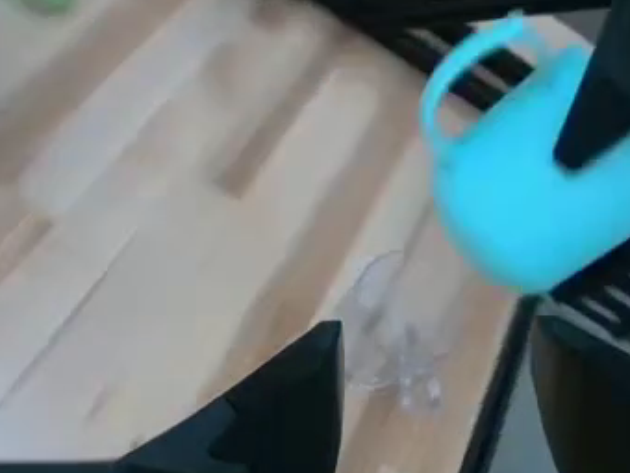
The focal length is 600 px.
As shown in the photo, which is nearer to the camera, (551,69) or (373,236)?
(551,69)

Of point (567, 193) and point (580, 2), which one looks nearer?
point (567, 193)

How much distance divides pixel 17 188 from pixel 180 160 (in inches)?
4.17

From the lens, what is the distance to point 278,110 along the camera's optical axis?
49.4 cm

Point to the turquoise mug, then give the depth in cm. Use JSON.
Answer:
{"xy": [551, 178], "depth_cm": 23.0}

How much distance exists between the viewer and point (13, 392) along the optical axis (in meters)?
0.361

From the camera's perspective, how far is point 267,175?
1.529 ft

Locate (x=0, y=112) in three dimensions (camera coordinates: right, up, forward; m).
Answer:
(-0.211, 0.084, 0.430)

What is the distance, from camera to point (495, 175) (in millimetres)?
238

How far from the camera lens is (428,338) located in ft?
1.464

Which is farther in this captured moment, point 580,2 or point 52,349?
point 580,2

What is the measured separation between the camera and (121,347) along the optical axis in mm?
387

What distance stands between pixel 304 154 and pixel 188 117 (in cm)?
9.3

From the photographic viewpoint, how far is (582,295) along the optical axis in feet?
2.238

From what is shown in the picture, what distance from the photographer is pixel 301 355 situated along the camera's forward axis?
8.9cm

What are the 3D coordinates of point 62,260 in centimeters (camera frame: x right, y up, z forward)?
(-15.9, -1.5, 40.0)

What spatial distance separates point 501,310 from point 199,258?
0.239m

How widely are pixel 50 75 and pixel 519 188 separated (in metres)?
0.359
